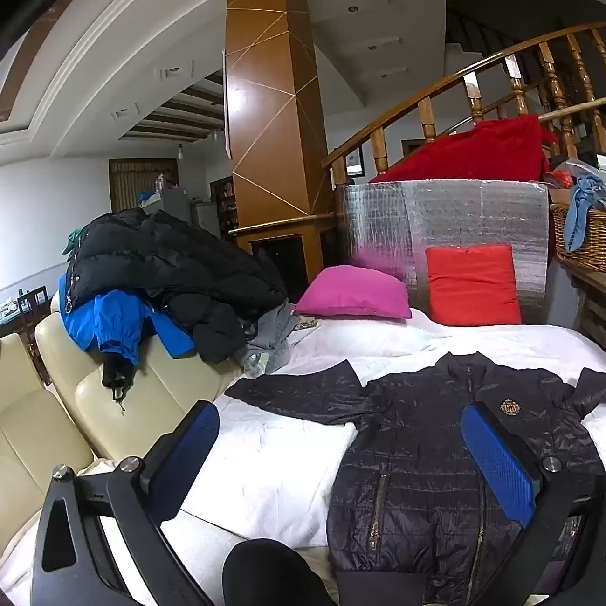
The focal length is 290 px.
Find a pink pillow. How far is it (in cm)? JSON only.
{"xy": [343, 289], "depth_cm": 99.5}
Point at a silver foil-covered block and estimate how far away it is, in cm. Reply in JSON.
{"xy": [390, 223], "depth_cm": 127.4}
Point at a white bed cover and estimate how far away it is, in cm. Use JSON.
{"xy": [265, 478], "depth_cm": 49.7}
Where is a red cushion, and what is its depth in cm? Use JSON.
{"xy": [473, 283], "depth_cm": 111.7}
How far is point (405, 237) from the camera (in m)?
1.286
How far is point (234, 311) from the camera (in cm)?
87.0
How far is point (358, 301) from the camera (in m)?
0.958
